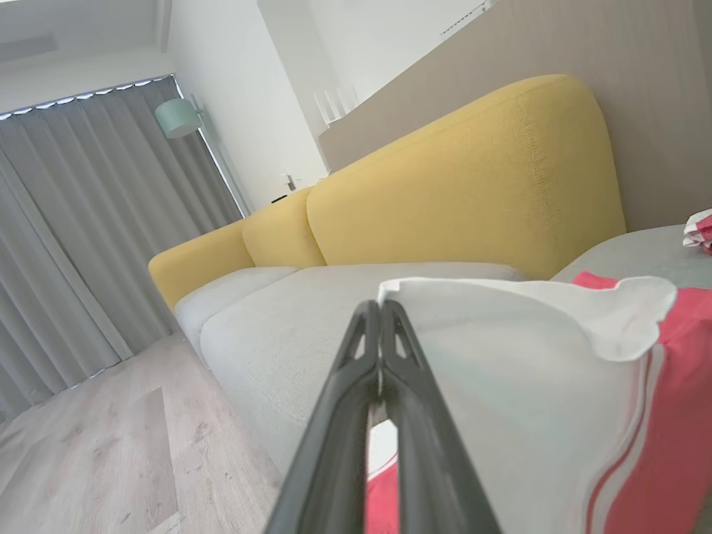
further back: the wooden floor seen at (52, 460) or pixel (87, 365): pixel (87, 365)
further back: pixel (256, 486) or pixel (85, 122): pixel (85, 122)
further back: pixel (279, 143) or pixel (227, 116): pixel (227, 116)
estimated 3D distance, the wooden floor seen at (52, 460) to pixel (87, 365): 4.8 feet
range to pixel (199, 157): 10.9 feet
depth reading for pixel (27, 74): 8.9 feet
